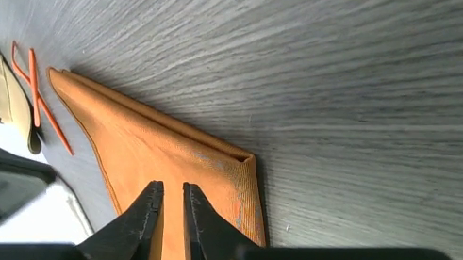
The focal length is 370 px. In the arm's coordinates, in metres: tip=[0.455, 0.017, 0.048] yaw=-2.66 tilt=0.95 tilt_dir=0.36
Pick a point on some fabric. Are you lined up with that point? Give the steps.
Fabric: at (153, 149)
Spot straight below the gripper: (220, 161)
Offset right in the picture ≈ -0.059 m
Offset up in the picture ≈ -0.041 m (as if seen from straight overhead; perspective puts the point's pixel above the landing spot)
Picture right, in the arm's axes = (cos(yaw), sin(yaw)) = (cos(-2.66), sin(-2.66)) = (-0.886, -0.463)
Picture up, in the arm's axes = (-sin(yaw), cos(yaw)) = (0.463, -0.886)
Move = offset right × picture right + offset up × picture up = -0.059 × (-0.886, -0.463) + (-0.041) × (0.463, -0.886) = (0.033, 0.064) m
Goal = tip + move = (0.455, 0.017) + (0.033, 0.064) = (0.488, 0.081) m
Distance to move = √(0.033² + 0.064²) = 0.072 m
Lined up (within 0.02 m)? 0.072 ≥ 0.02, so no
